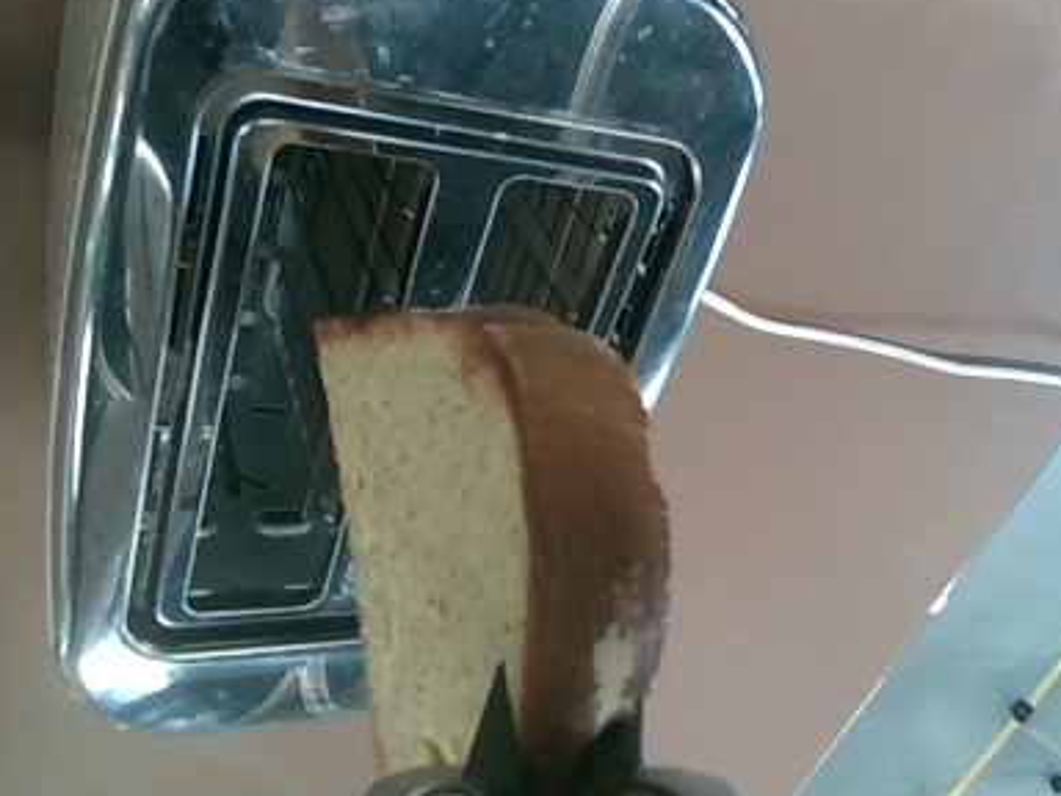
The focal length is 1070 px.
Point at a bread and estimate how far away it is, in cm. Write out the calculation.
Location: (487, 429)
Edge pixels: (473, 310), (545, 785)
Apparent size = √((545 − 473)² + (785 − 310)²) = 480 px
Physical size ≈ 6.5 cm
Depth = focal length × physical size ÷ apparent size = 1070 × 6.5 ÷ 480 = 14.5 cm
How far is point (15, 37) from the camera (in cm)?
35.5
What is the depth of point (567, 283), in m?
0.28
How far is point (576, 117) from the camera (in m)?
0.24
